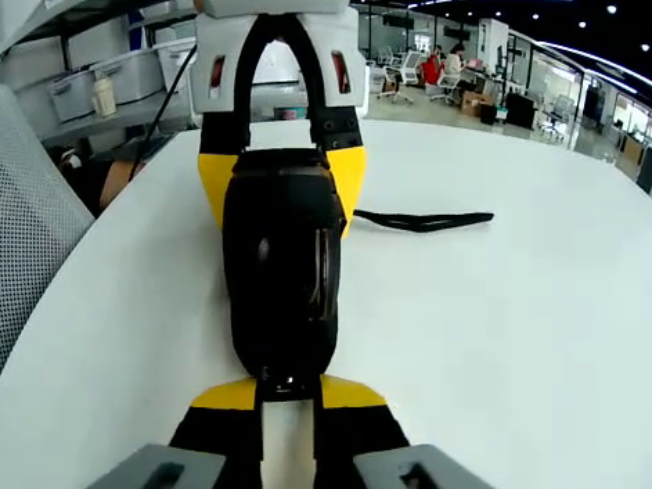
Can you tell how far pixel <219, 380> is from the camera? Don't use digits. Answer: twelve centimetres
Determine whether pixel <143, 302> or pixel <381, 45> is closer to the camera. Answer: pixel <143, 302>
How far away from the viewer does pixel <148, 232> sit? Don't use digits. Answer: twenty-one centimetres
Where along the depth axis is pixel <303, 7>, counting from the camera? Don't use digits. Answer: eleven centimetres
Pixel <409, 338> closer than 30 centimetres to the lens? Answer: yes
